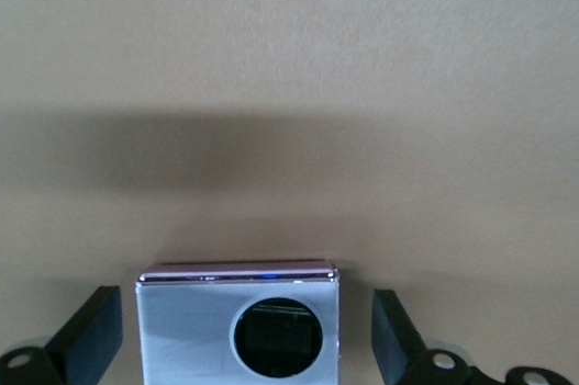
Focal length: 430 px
Up or down in my own frame, to aim at the lavender-white phone at x=195, y=341?

Down.

Horizontally speaking, is the lavender-white phone at x=195, y=341 right of the tool tip?

Nope.

